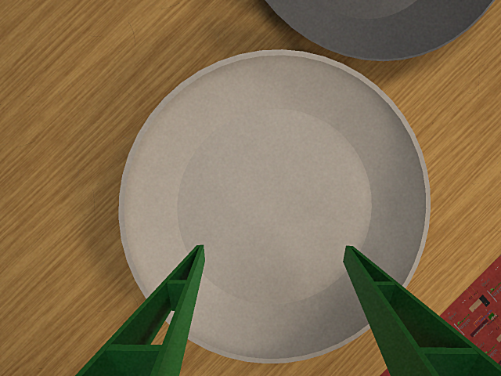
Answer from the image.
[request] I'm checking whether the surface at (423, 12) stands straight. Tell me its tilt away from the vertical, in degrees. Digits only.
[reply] 66
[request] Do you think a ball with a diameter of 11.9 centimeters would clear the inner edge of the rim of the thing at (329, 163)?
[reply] Yes.
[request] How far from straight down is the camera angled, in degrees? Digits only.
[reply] 7
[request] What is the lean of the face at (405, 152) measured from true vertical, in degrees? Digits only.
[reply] 46
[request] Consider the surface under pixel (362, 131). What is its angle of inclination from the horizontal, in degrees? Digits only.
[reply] 24
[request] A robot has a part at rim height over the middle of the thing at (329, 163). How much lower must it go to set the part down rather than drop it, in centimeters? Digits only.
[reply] 2.3
